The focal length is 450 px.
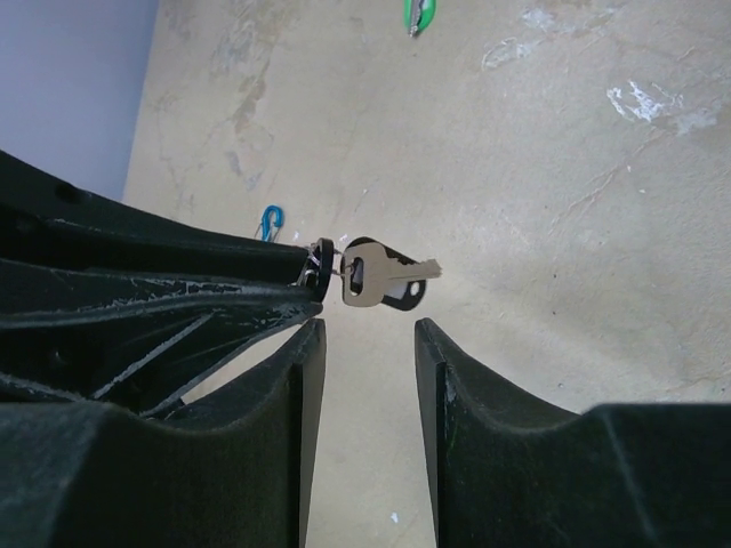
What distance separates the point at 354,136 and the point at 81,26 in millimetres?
486

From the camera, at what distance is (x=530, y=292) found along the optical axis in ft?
0.73

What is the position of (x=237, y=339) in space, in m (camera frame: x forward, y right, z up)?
(0.158, -0.048, -0.021)

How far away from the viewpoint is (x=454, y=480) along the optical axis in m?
0.08

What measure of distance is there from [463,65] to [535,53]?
4.3cm

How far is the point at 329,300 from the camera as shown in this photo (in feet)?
1.07

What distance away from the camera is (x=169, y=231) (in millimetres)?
143

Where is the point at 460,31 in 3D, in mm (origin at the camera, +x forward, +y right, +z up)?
(258, 51, 144)

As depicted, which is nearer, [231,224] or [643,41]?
[643,41]

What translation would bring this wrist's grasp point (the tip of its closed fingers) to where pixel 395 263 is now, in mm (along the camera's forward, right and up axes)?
(6, 9, 22)

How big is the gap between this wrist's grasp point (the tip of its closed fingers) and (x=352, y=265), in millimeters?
22

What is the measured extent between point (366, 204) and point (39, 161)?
0.53 meters

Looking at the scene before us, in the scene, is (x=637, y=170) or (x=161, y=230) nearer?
(x=161, y=230)

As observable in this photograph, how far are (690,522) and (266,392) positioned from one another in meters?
0.07

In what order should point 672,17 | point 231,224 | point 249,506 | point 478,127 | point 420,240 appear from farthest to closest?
point 231,224 > point 420,240 > point 478,127 > point 672,17 > point 249,506

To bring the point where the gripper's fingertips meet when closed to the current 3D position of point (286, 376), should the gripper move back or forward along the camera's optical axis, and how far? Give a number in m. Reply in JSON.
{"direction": "back", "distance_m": 0.056}

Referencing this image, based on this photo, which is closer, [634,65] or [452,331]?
[634,65]

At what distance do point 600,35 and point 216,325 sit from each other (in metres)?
0.21

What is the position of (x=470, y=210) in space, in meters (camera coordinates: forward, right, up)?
(0.249, 0.054, 0.039)

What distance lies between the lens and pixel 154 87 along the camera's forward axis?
57.2 cm

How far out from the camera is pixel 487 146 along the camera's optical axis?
0.800 ft

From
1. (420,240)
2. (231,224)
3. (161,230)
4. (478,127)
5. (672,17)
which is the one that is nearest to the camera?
(161,230)

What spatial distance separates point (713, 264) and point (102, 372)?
0.23 m

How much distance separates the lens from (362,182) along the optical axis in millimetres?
307

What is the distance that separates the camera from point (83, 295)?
120 millimetres

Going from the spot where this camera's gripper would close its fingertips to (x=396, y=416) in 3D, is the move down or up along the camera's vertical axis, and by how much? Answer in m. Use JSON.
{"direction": "down", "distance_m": 0.069}

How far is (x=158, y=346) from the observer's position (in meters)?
0.14
